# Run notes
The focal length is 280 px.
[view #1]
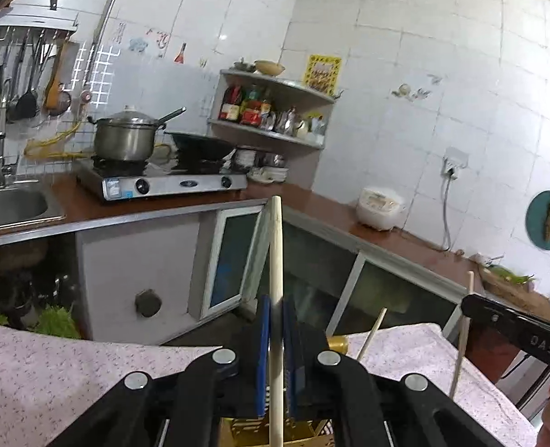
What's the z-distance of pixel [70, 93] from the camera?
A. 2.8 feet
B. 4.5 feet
A. 2.8 feet

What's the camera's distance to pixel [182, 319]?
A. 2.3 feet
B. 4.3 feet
B. 4.3 feet

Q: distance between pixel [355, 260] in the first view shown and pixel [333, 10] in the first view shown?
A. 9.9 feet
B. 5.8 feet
B. 5.8 feet

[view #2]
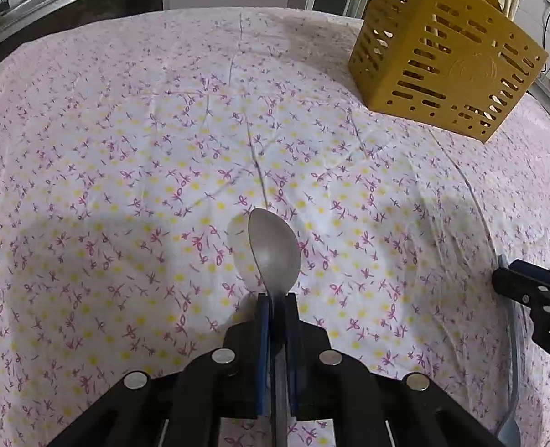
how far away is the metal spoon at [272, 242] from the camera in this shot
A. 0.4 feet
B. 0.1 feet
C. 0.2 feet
A. 0.4 feet

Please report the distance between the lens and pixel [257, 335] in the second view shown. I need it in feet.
0.3 feet

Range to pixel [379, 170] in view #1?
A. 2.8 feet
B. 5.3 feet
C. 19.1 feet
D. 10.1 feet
B. 5.3 feet

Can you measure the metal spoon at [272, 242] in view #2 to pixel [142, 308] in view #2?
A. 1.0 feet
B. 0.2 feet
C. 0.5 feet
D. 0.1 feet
B. 0.2 feet

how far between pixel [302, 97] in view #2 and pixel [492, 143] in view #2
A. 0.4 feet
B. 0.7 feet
B. 0.7 feet

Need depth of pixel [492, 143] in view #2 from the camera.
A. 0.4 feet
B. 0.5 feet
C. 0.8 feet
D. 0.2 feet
C. 0.8 feet

